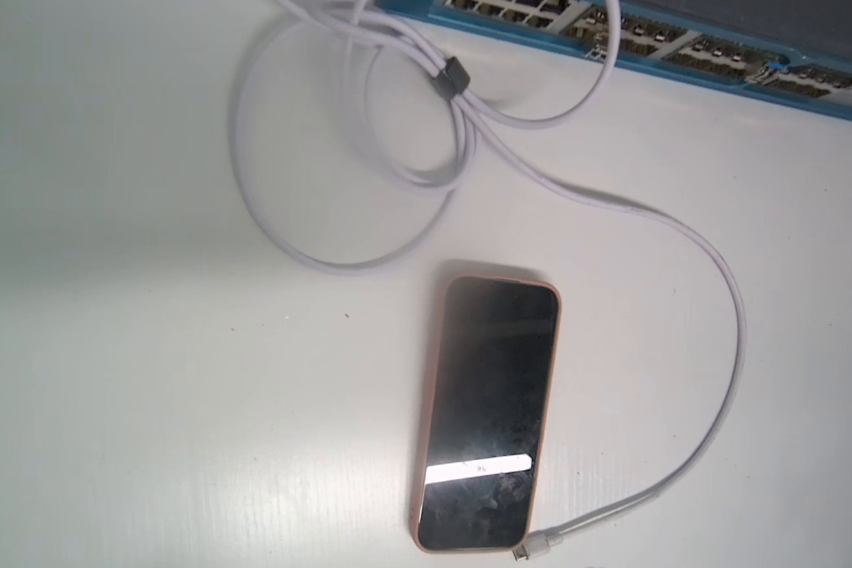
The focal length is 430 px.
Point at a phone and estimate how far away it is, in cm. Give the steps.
Location: (494, 342)
Edge pixels: (463, 550), (503, 277)
Span in pixels = √((503 - 463)² + (550 - 277)²) = 276 px
Physical span ≈ 14.8 cm
Depth = focal length · physical span / span in pixels = 430 · 14.8 / 276 = 23.1 cm
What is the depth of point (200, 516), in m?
0.220
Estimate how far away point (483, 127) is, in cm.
22.6
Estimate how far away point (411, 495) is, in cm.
24.9
